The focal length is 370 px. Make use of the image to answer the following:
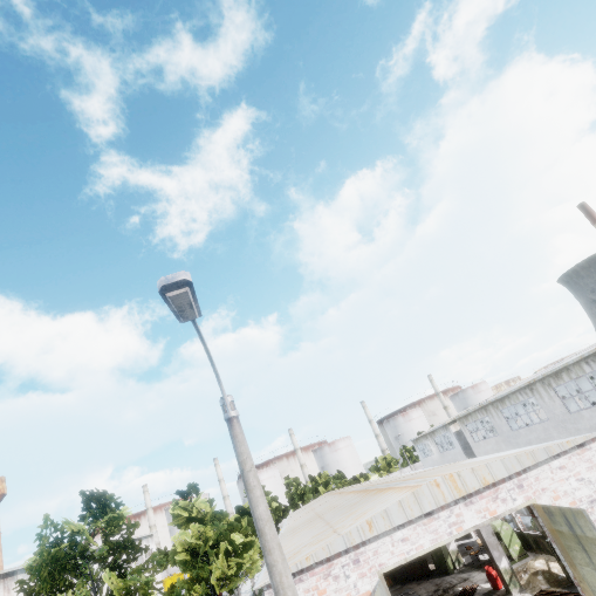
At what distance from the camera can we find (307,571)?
10.9 meters

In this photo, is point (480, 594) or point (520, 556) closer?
point (480, 594)

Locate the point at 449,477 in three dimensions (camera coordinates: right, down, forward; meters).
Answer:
(4.99, 6.01, 11.98)

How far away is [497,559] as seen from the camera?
50.8 ft

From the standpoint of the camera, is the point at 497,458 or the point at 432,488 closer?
the point at 432,488

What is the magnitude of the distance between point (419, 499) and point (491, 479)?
2515 mm

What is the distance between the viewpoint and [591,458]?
1251cm

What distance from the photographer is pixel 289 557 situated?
1249 centimetres

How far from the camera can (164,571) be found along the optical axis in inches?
2770

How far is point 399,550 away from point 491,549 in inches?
301

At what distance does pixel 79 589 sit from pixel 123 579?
4.10ft

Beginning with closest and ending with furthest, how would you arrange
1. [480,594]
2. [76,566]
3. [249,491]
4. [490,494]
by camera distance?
[249,491], [76,566], [490,494], [480,594]

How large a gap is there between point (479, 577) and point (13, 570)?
34188mm

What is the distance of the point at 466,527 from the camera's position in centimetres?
1148

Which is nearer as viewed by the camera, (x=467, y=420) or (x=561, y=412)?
(x=561, y=412)

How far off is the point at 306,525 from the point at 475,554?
1043 centimetres

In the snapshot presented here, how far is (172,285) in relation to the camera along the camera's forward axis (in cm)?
533

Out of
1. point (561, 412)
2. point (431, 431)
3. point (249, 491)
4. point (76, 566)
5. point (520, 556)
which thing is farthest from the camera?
point (431, 431)

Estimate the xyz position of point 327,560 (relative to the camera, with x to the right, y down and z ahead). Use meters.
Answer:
(0.90, 8.21, 11.02)

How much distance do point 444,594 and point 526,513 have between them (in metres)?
12.2

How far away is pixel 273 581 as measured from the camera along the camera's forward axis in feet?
17.8

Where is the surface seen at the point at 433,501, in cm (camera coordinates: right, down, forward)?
(438, 665, 1162)

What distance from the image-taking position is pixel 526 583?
50.3 ft
